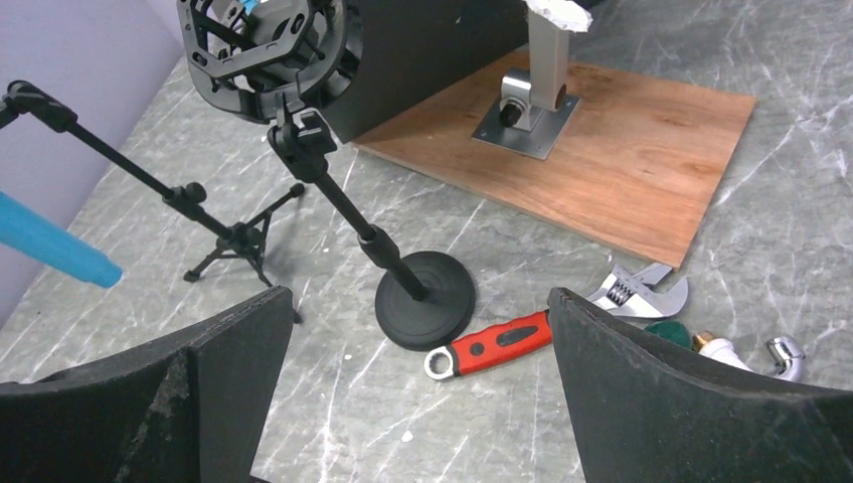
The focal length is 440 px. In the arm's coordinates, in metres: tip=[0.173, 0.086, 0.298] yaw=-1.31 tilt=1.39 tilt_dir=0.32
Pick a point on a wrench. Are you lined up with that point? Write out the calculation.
Wrench: at (510, 339)
Where the gripper would land if lowered straight down: (525, 411)
Offset right in the image ~ -0.006 m
Offset up in the image ~ 0.063 m
Image right, in the arm's axes = (cos(yaw), sin(yaw)) = (cos(-1.31), sin(-1.31)) = (0.258, -0.966)
Image up, in the arm's axes = (-sin(yaw), cos(yaw)) = (0.966, 0.258)
Move = offset right * image right + offset up * image up = -0.006 * (0.258, -0.966) + 0.063 * (0.966, 0.258) = (0.059, 0.022) m
New position = tip + move = (0.173, 0.086) + (0.059, 0.022) = (0.232, 0.108) m
Distance to move = sqrt(0.059**2 + 0.022**2) = 0.063 m
Lined up (within 0.02 m)? 0.063 >= 0.02, so no
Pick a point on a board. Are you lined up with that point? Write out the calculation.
Board: at (623, 183)
Where the gripper would land if lowered straight down: (525, 411)
Offset right in the image ~ 0.124 m
Offset up in the image ~ 0.220 m
Image right, in the arm's axes = (cos(yaw), sin(yaw)) = (cos(-1.31), sin(-1.31)) = (0.258, -0.966)
Image up, in the arm's axes = (-sin(yaw), cos(yaw)) = (0.966, 0.258)
Move = offset right * image right + offset up * image up = 0.124 * (0.258, -0.966) + 0.220 * (0.966, 0.258) = (0.245, -0.063) m
New position = tip + move = (0.173, 0.086) + (0.245, -0.063) = (0.418, 0.023) m
Distance to move = sqrt(0.245**2 + (-0.063)**2) = 0.253 m
Lined up (within 0.02 m)? 0.253 >= 0.02, so no
